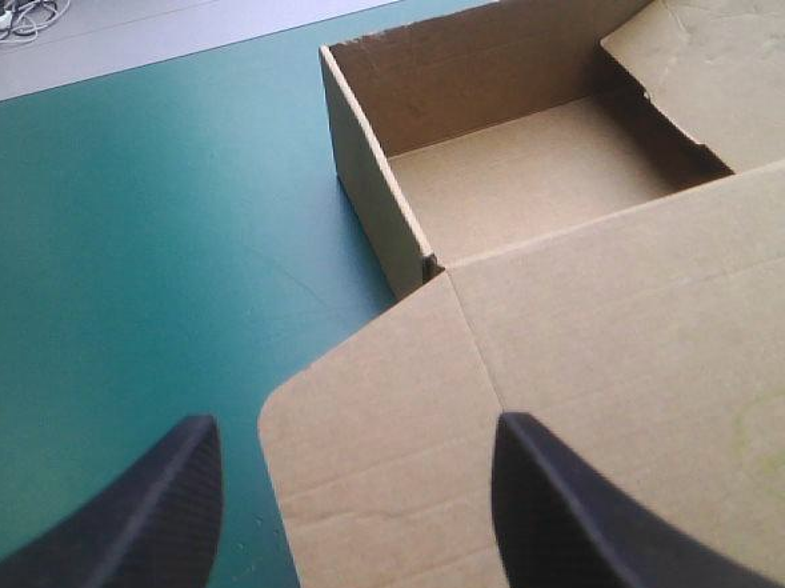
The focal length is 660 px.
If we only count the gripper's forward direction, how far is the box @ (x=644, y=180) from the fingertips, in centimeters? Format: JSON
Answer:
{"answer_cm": 30.7}
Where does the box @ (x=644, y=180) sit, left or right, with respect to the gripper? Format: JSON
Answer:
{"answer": "right"}
